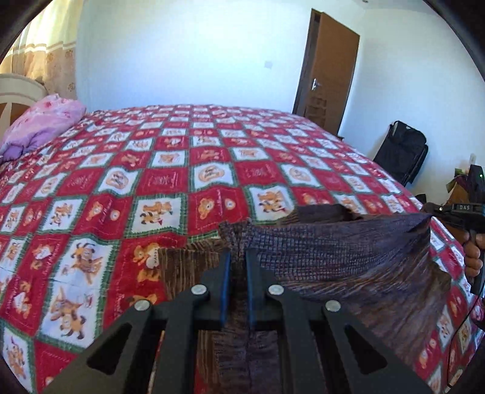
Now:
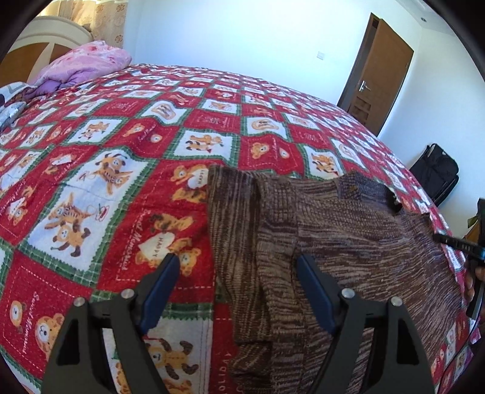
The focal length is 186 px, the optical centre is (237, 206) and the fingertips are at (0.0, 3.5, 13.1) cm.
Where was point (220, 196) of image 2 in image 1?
[169, 276]
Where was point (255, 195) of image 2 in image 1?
[199, 267]
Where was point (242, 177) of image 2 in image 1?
[185, 254]
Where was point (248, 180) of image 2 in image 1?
[190, 256]
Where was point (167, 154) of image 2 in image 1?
[126, 232]
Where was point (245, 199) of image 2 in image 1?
[190, 273]
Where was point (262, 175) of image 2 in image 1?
[205, 243]
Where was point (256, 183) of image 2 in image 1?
[198, 256]
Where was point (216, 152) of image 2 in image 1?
[166, 223]
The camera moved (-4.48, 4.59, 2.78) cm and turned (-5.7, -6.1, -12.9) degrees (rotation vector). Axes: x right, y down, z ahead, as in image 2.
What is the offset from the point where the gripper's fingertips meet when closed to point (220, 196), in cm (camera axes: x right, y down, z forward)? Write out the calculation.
Same point in image 1: (169, 276)
Lens distortion: too large to triangulate
Estimated depth ≈ 14.1 cm
Right of the camera = (x - centre x) × depth / focal length = (220 - 237) × 14.1 / 186 = -1.3 cm
Down from the camera = (y - centre y) × depth / focal length = (196 - 206) × 14.1 / 186 = -0.8 cm
Offset = (right, down, depth) - fingertips = (-1.3, -0.8, 14.1) - (0.0, 3.5, 13.1) = (-1.3, -4.3, 1.0) cm
Between the fingers? no
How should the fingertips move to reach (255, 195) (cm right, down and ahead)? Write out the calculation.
Same point in image 1: (199, 267)
Lens distortion: too large to triangulate
Estimated depth ≈ 14.8 cm
Right of the camera = (x - centre x) × depth / focal length = (255 - 237) × 14.8 / 186 = 1.4 cm
Down from the camera = (y - centre y) × depth / focal length = (195 - 206) × 14.8 / 186 = -0.9 cm
Offset = (right, down, depth) - fingertips = (1.4, -0.9, 14.8) - (0.0, 3.5, 13.1) = (1.4, -4.4, 1.7) cm
Between the fingers? no
